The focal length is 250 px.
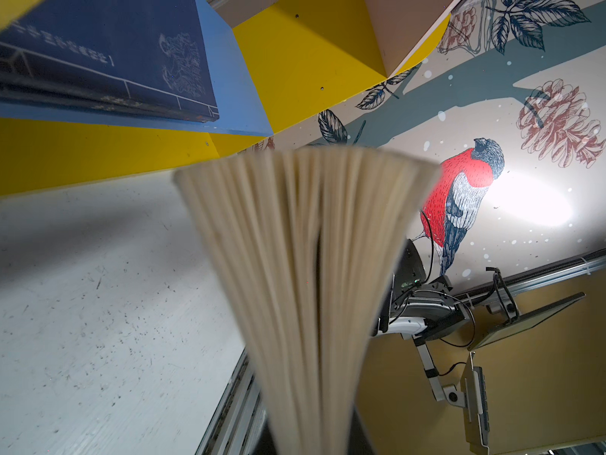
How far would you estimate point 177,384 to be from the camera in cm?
30.5

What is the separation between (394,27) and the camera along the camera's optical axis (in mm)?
370

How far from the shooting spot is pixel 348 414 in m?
0.061

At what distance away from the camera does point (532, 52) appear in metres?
0.581

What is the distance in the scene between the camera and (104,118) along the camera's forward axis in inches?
5.91

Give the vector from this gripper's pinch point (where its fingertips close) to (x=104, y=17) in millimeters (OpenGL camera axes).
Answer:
(-104, 150, -37)

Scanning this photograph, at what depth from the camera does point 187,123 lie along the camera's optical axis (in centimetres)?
22.8

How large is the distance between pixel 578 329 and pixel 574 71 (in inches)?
29.27

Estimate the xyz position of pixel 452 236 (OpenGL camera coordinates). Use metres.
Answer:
(0.440, -0.023, -0.739)

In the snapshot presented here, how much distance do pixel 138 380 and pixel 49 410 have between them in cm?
7.3

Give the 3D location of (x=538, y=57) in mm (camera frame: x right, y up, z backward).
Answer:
(560, 377, -581)

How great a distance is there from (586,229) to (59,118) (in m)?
1.068

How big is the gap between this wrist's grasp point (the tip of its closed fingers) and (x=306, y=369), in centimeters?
3.8

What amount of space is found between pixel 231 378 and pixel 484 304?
0.769 m

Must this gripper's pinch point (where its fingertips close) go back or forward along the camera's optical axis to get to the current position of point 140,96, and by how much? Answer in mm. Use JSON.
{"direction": "forward", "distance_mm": 55}

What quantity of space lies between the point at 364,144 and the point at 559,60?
1.556 feet

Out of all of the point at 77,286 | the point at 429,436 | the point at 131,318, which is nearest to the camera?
the point at 77,286

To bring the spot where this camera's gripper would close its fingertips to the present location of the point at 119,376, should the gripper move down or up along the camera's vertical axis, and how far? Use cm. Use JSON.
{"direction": "down", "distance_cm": 8.3}

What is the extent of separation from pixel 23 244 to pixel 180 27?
20.7 cm

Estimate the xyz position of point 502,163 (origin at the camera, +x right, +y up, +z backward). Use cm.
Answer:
(52.8, 15.8, -65.9)

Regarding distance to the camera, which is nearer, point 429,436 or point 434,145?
point 434,145

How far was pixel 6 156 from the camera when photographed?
21.3 centimetres

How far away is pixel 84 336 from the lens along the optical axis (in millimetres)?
234

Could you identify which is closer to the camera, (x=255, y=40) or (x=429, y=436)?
(x=255, y=40)

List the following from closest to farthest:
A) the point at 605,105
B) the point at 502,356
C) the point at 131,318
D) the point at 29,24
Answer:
the point at 29,24, the point at 131,318, the point at 605,105, the point at 502,356

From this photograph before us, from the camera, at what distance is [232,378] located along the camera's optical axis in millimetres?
402

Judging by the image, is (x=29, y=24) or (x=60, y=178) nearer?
(x=29, y=24)
